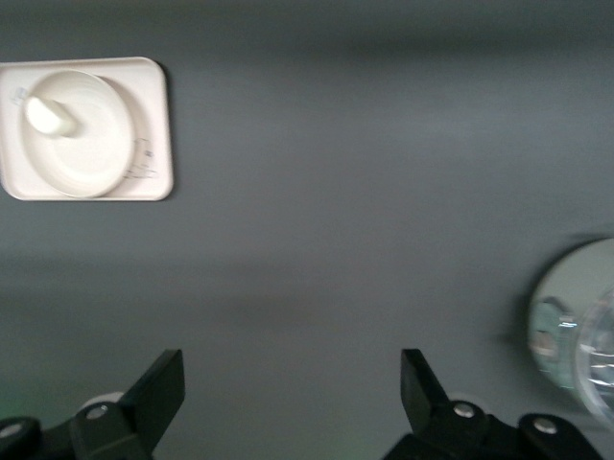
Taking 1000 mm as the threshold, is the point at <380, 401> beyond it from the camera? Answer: No
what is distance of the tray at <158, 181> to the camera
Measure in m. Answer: 0.599
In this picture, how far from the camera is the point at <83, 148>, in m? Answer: 0.609
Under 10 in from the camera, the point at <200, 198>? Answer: No
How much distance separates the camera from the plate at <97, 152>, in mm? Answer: 607
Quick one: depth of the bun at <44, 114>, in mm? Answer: 575
